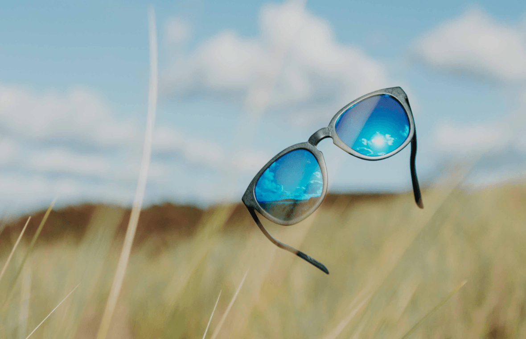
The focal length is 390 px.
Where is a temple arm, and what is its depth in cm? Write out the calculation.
Location: (286, 245)
Opposite edges: (245, 204), (328, 273)
Size in pixels = √((328 − 245)² + (273 − 204)²) = 108 px
True size ≈ 7.0 cm
Depth = focal length × true size ÷ size in pixels = 390 × 7.0 ÷ 108 = 25.3 cm
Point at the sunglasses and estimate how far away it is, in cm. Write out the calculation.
Location: (307, 163)
Opposite edges: (254, 218), (408, 102)
Size in pixels = √((408 − 254)² + (218 − 102)²) = 193 px
True size ≈ 14.3 cm
Depth = focal length × true size ÷ size in pixels = 390 × 14.3 ÷ 193 = 28.9 cm
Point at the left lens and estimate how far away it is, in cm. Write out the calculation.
Location: (290, 185)
Opposite edges: (268, 212), (314, 156)
Size in pixels = √((314 − 268)² + (212 − 156)²) = 72 px
True size ≈ 5.2 cm
Depth = focal length × true size ÷ size in pixels = 390 × 5.2 ÷ 72 = 28.2 cm
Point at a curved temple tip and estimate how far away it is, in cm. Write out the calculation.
Location: (313, 262)
Opposite edges: (297, 252), (328, 271)
Size in pixels = √((328 − 297)² + (271 − 252)²) = 36 px
True size ≈ 2.4 cm
Depth = focal length × true size ÷ size in pixels = 390 × 2.4 ÷ 36 = 26.0 cm
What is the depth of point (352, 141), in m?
0.313
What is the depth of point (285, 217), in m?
0.270
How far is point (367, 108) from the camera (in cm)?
31.2
